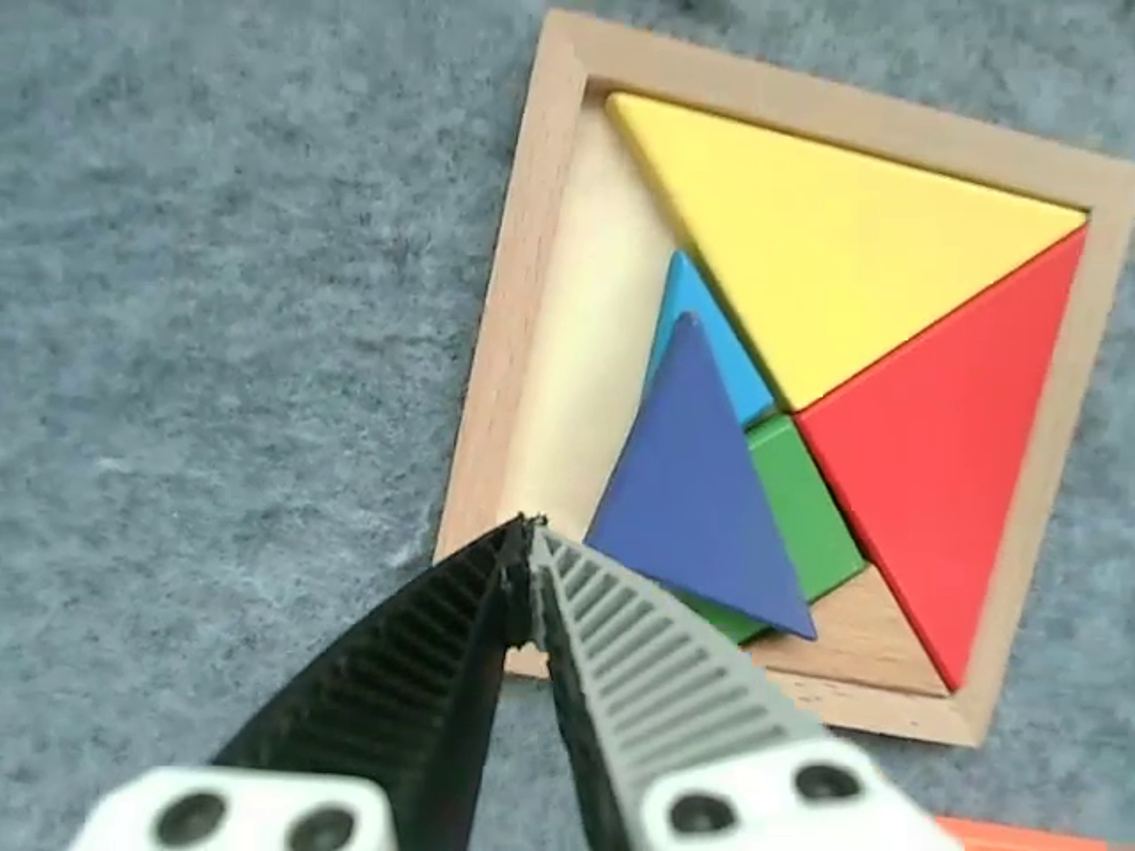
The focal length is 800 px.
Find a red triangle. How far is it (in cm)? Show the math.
Pixel: (940, 460)
Edges: (813, 405), (1020, 461)
Size in the image = √((1020 − 813)² + (461 − 405)²) = 214 px
Physical size ≈ 4.5 cm
Depth = focal length × physical size ÷ size in the image = 800 × 4.5 ÷ 214 = 16.8 cm
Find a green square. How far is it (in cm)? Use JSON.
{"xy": [809, 525], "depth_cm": 15.8}
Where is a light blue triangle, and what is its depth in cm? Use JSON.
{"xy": [715, 335], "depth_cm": 15.2}
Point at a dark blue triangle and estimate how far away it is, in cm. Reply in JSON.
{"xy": [694, 481], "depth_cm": 15.1}
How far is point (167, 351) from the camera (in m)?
0.151
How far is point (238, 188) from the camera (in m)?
0.149
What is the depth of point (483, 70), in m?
0.150
